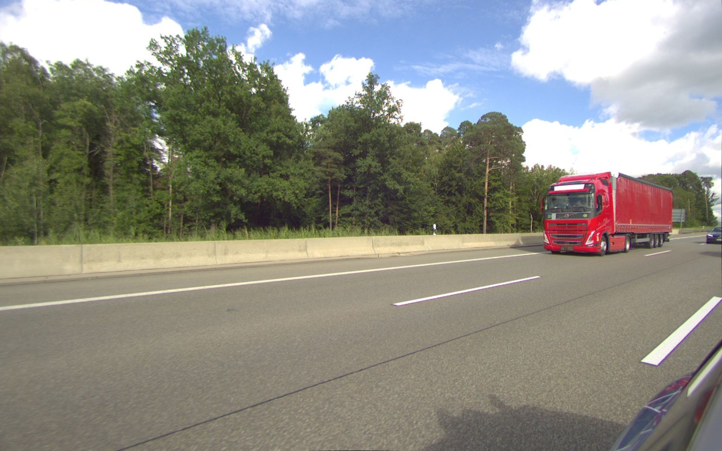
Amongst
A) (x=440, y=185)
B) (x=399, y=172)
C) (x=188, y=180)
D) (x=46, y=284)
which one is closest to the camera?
(x=46, y=284)

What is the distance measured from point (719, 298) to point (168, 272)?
42.2 ft

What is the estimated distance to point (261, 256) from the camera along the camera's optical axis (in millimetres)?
13099

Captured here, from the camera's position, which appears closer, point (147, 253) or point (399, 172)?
point (147, 253)

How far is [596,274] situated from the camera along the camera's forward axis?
10.6 meters

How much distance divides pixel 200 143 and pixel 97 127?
24.2m

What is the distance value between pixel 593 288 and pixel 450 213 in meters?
56.9

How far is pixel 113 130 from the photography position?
37.3m

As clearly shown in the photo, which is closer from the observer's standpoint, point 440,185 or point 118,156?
point 118,156

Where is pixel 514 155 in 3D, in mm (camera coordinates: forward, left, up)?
(61942, -26195, 10475)

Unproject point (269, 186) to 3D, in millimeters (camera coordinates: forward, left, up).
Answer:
(27817, 6455, 2518)

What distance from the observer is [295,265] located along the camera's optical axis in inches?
486

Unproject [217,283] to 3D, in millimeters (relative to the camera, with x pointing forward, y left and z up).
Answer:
(8859, 3292, -1420)

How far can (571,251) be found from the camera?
737 inches

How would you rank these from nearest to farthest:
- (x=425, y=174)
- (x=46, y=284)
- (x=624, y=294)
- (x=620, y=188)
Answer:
1. (x=624, y=294)
2. (x=46, y=284)
3. (x=620, y=188)
4. (x=425, y=174)

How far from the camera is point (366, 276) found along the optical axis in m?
10.1

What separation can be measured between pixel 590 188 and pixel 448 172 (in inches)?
2053

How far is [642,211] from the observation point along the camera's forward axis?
21.6 meters

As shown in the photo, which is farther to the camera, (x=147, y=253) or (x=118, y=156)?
(x=118, y=156)

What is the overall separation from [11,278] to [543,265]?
50.1 feet

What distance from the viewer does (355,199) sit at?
55.5 metres

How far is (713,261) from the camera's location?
15.0 meters

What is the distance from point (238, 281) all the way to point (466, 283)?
5540 millimetres
